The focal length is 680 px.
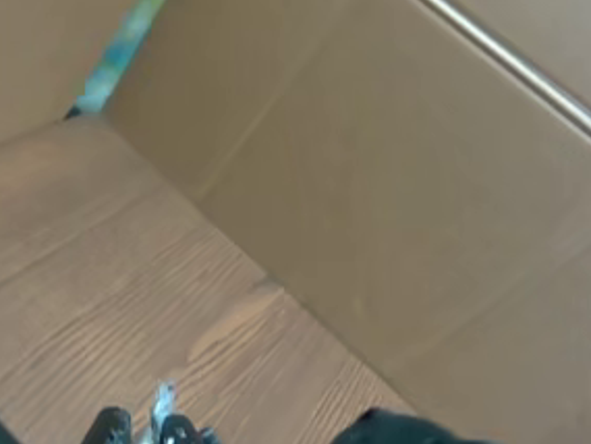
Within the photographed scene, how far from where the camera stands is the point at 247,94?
94.3cm

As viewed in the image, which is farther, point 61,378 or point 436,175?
point 436,175

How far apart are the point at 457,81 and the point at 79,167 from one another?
51.4 centimetres

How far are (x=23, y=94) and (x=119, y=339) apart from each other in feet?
1.114

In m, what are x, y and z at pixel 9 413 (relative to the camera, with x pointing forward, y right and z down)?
(0.621, -0.278, 0.189)

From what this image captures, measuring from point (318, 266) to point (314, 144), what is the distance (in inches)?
7.25

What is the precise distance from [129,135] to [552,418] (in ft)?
2.333

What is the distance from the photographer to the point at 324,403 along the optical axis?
929 mm

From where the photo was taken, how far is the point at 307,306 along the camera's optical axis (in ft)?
3.410

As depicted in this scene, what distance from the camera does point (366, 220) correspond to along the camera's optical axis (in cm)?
95.2

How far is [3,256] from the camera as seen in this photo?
2.443ft

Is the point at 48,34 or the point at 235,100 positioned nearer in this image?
the point at 48,34

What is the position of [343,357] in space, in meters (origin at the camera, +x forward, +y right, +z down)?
(1.021, 0.064, 0.197)

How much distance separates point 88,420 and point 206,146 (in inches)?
18.12

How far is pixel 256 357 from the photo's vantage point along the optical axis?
35.59 inches

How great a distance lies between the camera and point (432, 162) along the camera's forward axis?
2.921ft

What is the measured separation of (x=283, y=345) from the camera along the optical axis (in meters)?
0.954

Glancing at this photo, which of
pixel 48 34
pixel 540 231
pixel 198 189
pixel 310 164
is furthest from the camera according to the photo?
pixel 198 189

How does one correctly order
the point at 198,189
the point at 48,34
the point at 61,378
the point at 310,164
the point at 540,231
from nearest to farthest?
the point at 61,378
the point at 48,34
the point at 540,231
the point at 310,164
the point at 198,189

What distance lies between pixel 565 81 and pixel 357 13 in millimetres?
243

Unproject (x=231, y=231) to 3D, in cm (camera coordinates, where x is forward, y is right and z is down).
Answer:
(103.9, -10.1, 1.4)

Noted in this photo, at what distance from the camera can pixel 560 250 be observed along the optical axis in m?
0.878

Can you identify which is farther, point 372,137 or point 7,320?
point 372,137
